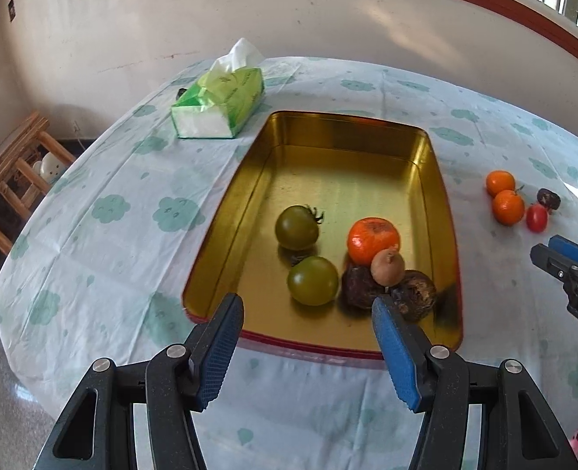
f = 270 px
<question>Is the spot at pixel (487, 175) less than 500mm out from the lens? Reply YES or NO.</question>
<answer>YES.</answer>
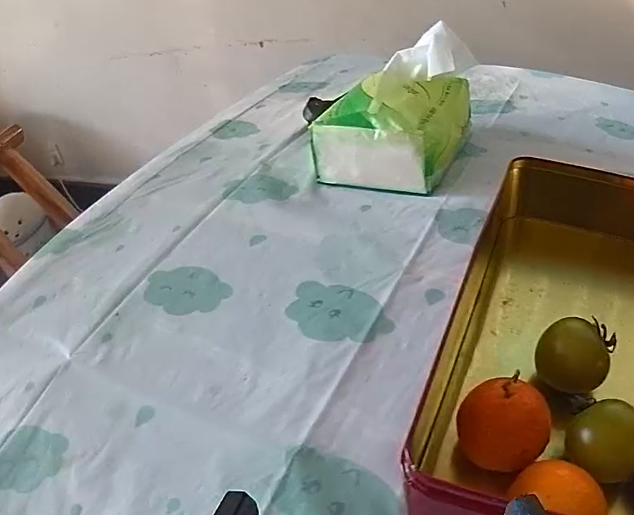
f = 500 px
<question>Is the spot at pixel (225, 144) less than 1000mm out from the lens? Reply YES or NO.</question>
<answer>YES.</answer>
